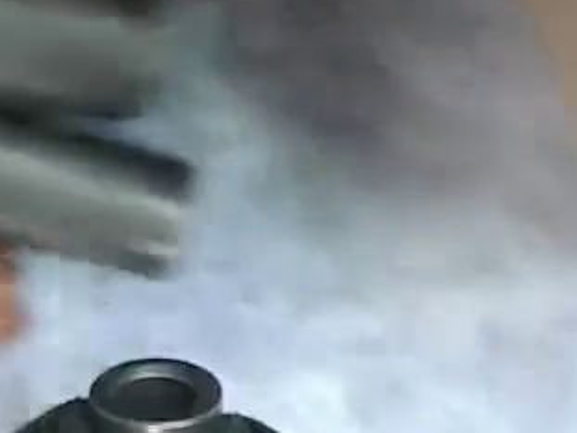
Prompt: please estimate depth for the spot at (446,318)
Response: 5.7 inches

Prompt: From the spot at (446,318), how far is the spot at (566,398)?
Response: 1.1 inches

Prompt: distance from camera to the spot at (566,398)?
Response: 6.0 inches

